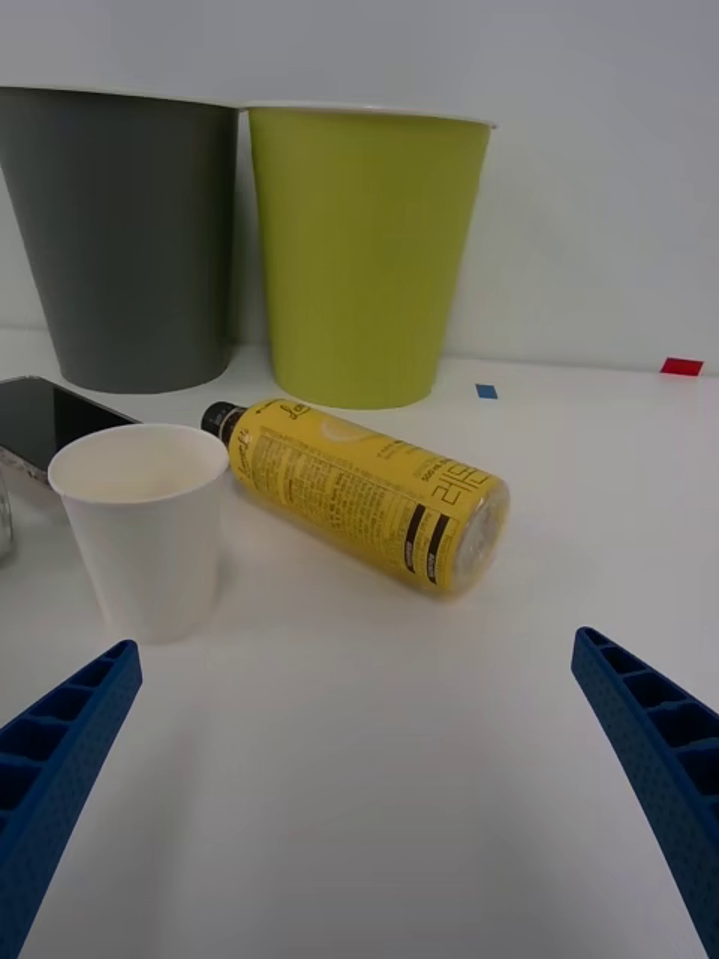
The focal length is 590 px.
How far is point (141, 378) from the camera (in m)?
0.517
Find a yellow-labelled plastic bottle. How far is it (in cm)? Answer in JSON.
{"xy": [412, 514], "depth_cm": 28.9}
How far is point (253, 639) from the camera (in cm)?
27.5
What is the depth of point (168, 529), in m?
0.232
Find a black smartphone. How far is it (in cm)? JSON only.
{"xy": [33, 421], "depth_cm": 37.9}
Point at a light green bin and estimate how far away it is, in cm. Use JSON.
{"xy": [363, 244], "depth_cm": 44.5}
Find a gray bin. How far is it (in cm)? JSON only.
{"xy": [128, 234], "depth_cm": 45.0}
